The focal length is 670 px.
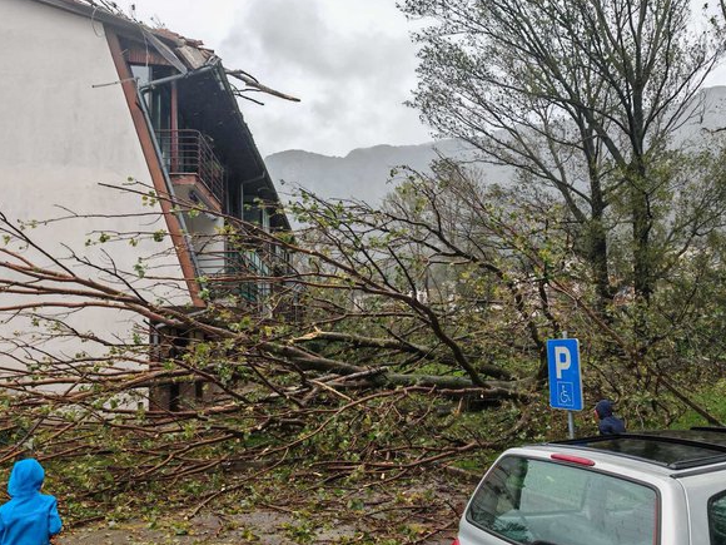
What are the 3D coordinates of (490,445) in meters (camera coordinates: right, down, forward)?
(1.55, 2.11, 8.13)

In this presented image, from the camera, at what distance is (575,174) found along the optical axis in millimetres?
20383

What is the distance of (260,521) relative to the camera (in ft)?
22.3

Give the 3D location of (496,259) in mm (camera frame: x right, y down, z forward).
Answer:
(1830, -171, 9156)

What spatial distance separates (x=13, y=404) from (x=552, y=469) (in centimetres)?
647

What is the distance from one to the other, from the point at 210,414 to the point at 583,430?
5.18 metres

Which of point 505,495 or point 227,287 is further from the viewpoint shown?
point 227,287

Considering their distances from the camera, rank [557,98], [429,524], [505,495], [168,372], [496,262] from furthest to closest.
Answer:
[557,98] → [496,262] → [168,372] → [429,524] → [505,495]

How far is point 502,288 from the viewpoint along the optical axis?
8.88m

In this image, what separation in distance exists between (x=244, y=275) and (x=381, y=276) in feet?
5.95

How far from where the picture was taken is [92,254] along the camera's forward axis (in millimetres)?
14428

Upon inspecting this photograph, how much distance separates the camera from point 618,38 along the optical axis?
55.5 feet

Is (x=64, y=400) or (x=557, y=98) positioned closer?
(x=64, y=400)

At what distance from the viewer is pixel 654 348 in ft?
30.0

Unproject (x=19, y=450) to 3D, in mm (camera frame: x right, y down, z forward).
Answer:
(-3664, 1896, 7124)

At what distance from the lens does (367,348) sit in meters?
10.0

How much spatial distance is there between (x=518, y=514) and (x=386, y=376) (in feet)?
19.3

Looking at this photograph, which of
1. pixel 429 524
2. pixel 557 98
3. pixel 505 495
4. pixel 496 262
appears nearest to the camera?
pixel 505 495

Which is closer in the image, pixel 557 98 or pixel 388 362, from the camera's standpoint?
pixel 388 362

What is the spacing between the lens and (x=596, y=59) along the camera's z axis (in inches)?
678

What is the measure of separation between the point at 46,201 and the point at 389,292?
893cm

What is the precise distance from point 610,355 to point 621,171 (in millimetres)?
7882

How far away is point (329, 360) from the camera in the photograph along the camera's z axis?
9.41m
